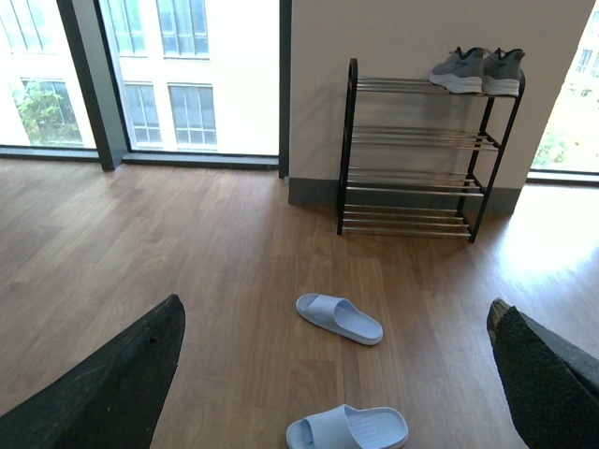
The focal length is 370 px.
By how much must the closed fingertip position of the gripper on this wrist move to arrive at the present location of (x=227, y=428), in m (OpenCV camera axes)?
(-0.135, 0.331, 0.553)

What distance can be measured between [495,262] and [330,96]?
694 mm

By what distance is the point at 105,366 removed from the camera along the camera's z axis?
0.234 ft

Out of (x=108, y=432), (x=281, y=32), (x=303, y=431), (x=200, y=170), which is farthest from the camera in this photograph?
(x=200, y=170)

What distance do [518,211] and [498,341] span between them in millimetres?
1429

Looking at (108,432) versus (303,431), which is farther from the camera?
(303,431)

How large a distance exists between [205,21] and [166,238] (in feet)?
3.20

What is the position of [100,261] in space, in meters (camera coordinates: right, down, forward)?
(-0.576, 0.093, 1.076)

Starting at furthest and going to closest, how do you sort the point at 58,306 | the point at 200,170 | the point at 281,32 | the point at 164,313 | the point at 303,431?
1. the point at 200,170
2. the point at 281,32
3. the point at 58,306
4. the point at 303,431
5. the point at 164,313

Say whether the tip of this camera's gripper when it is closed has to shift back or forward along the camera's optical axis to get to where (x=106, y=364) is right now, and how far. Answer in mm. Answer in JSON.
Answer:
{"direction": "back", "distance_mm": 30}

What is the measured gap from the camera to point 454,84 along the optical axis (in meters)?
1.00

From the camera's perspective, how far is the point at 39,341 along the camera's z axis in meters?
0.82

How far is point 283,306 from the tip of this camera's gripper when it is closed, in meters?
0.83

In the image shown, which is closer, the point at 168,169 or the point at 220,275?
the point at 220,275

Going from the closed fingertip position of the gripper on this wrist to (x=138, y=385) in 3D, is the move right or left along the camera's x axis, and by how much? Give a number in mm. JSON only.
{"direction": "left", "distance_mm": 42}

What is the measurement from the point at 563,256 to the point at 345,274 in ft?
2.22

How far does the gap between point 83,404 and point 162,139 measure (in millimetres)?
1938

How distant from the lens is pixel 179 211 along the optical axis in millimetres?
1312

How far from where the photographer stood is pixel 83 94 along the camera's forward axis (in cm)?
151.9

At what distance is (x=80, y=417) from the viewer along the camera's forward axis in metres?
0.06

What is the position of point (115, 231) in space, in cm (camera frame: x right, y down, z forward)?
(-59.7, 0.7, 120.9)

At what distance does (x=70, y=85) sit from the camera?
1739 millimetres

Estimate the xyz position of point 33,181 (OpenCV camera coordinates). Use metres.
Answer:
(-1.079, -0.193, 1.501)

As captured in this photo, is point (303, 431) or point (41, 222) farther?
point (41, 222)

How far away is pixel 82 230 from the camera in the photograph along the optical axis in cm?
120.7

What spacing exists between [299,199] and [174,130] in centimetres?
85.0

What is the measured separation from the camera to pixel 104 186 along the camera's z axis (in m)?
1.47
